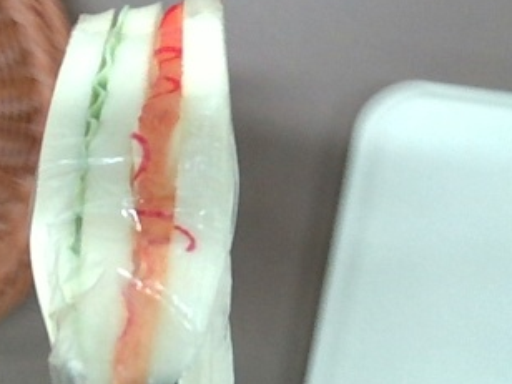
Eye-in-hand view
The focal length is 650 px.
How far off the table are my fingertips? About 0.229 metres.
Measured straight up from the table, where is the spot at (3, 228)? About 0.023 metres.
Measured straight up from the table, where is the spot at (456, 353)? About 0.000 metres.
